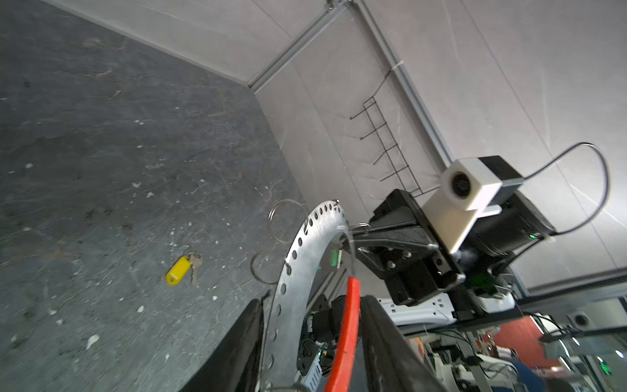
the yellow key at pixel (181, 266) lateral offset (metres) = left by 0.22
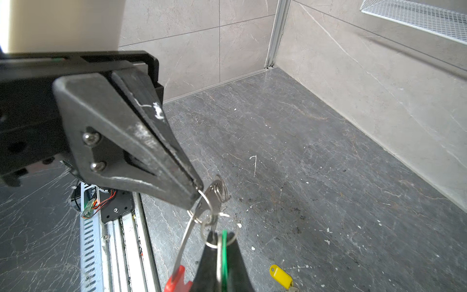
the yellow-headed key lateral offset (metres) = right by 0.12
